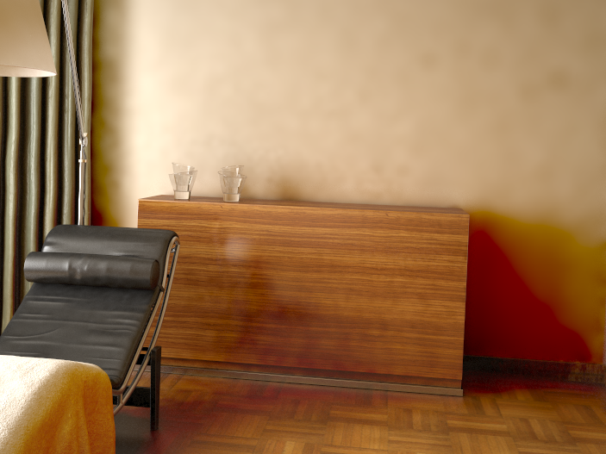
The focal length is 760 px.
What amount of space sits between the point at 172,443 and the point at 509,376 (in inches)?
78.0

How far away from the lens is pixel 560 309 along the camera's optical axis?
416 cm

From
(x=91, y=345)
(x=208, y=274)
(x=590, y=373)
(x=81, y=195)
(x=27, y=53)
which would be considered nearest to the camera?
(x=27, y=53)

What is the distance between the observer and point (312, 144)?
4.22 m

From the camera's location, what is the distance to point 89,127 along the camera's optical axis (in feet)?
13.5

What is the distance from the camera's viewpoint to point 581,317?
13.6 ft

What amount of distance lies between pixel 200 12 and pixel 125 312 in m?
1.91

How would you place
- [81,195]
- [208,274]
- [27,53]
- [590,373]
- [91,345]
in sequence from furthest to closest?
1. [590,373]
2. [208,274]
3. [81,195]
4. [91,345]
5. [27,53]

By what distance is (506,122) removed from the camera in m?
4.09

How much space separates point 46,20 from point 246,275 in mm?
1732

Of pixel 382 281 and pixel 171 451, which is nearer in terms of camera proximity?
pixel 171 451

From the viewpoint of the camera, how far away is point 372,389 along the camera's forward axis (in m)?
3.87

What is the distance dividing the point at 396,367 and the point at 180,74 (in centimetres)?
199

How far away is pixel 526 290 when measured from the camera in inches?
164

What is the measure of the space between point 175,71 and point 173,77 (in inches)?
1.2

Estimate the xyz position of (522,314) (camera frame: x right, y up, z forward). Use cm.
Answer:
(119, -47, 419)

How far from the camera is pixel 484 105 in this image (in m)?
4.10

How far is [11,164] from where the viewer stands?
391 cm

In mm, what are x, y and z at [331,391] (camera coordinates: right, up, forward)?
(139, -806, 3815)

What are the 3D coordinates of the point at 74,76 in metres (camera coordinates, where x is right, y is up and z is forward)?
(-1.05, 0.69, 3.43)

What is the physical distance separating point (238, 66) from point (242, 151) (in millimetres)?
476

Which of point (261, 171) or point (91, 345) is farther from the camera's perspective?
point (261, 171)

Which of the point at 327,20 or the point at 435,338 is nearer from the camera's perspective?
the point at 435,338
